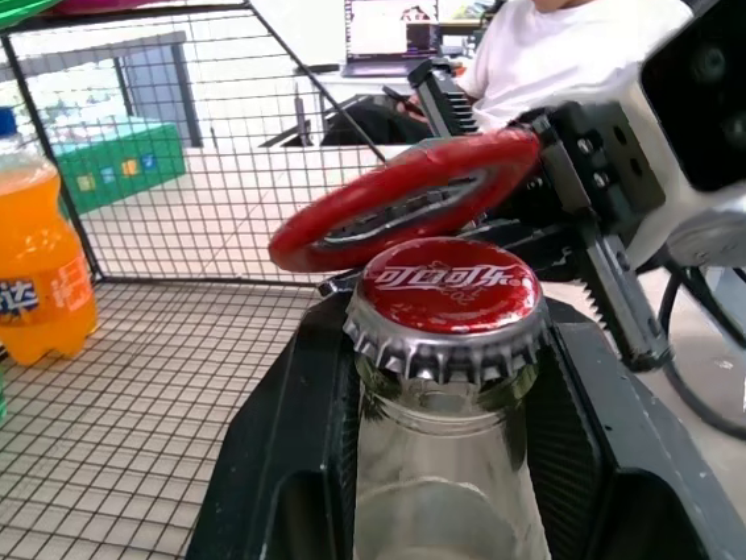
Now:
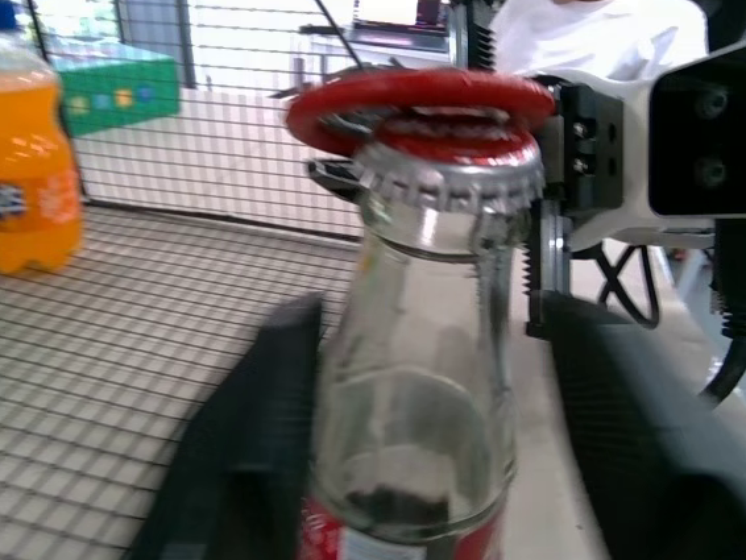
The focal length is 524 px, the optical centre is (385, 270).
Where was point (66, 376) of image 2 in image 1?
[90, 468]
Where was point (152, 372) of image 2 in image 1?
[175, 455]
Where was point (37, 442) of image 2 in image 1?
[66, 545]
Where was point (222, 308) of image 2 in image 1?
[239, 378]
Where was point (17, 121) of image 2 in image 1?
[23, 219]
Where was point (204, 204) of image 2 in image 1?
[215, 269]
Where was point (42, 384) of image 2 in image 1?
[67, 480]
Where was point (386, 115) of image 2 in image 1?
moved
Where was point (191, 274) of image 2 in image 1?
[207, 344]
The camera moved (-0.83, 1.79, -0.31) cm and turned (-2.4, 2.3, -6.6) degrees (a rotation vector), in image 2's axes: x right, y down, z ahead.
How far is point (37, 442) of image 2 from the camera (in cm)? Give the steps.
Same point in image 1: (66, 545)
Lens distortion: small
Without the rotation = (66, 545) rotated by (2.4, -2.3, 6.6) degrees = (14, 485)
Disparity in y = 485 − 442 = 43 px
Pixels from centre = 485 − 270 = 215 px
Depth = (focal length × move down − pixels from centre × move ahead) / disparity = (524 × 1.79 − 215 × (-0.31)) / 43 = (937.96 − (-66.65)) / 43 = 1004.61 / 43 = 23.4 cm
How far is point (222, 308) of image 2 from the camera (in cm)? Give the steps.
Same point in image 1: (239, 378)
Lens distortion: small
Without the rotation = (239, 378) rotated by (2.4, -2.3, 6.6) degrees = (207, 338)
Disparity in y = 338 − 308 = 30 px
Pixels from centre = 338 − 270 = 68 px
Depth = (focal length × move down − pixels from centre × move ahead) / disparity = (524 × 1.79 − 68 × (-0.31)) / 30 = (937.96 − (-21.08)) / 30 = 959.04 / 30 = 32.0 cm
